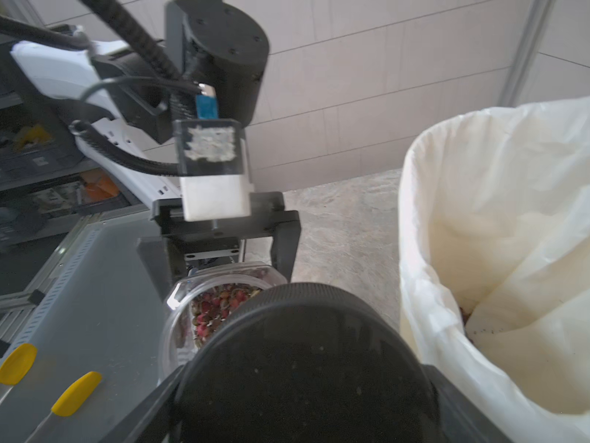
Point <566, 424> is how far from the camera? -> From the viewpoint of this photo, point <566, 424> is 8.2 cm away.
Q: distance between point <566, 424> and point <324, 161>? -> The direct distance between point <566, 424> and point <324, 161> works out to 72.3 cm.
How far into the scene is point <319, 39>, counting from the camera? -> The estimated depth of point <319, 39> from the camera is 58.4 cm.
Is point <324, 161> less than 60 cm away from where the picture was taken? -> no
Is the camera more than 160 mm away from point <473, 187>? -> yes
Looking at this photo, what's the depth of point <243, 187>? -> Along the camera's viewing axis, point <243, 187> is 13.0 cm out.
